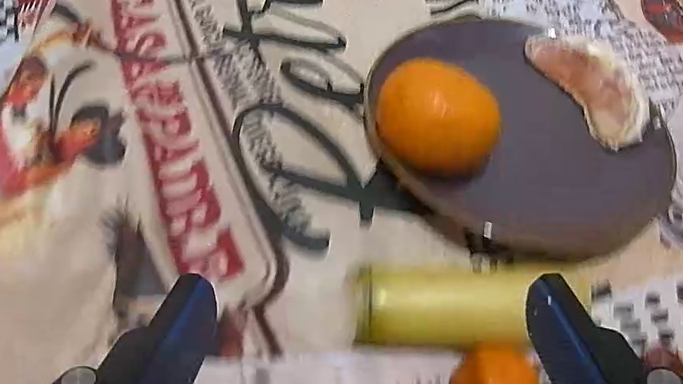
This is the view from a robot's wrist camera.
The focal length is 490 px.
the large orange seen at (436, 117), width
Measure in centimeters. About 6.3 cm, judging by the image.
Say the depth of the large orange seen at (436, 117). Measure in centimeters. It's 22.7 cm away.
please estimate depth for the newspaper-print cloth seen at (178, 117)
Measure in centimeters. About 29.1 cm from the camera.
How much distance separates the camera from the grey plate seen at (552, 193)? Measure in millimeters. Somewhere near 257 mm.
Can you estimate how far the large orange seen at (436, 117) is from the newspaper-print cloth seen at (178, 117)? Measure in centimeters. approx 16.4 cm
